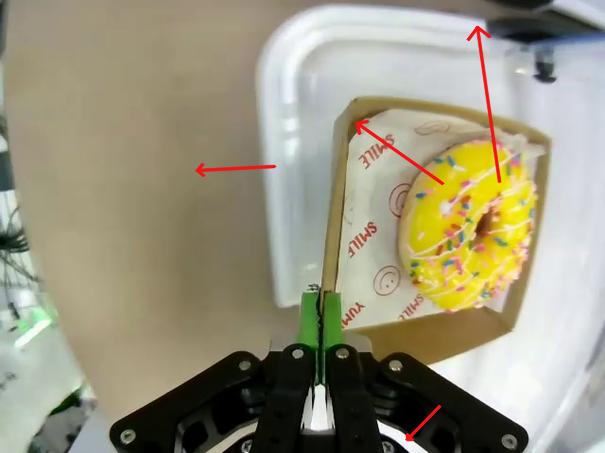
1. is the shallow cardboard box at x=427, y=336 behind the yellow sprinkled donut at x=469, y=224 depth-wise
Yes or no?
yes
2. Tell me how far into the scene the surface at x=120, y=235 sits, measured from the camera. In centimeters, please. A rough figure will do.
24
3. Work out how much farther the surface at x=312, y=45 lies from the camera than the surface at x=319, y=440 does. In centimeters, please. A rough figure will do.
9
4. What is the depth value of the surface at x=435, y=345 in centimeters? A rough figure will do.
18
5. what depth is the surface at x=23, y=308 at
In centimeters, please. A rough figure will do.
43
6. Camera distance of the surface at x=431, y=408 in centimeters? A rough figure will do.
8
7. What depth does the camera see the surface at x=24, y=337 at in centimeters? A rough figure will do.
39
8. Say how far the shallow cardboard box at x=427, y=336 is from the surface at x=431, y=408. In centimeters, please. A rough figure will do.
11
